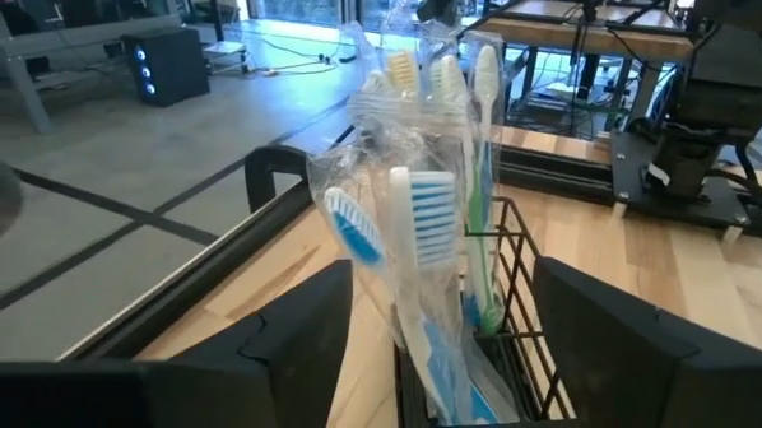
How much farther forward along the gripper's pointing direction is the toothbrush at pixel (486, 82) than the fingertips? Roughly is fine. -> 0.15 m.
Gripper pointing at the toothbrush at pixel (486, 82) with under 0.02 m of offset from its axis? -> no
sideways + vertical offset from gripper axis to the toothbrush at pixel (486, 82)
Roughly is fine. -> Right 0.03 m / up 0.04 m.
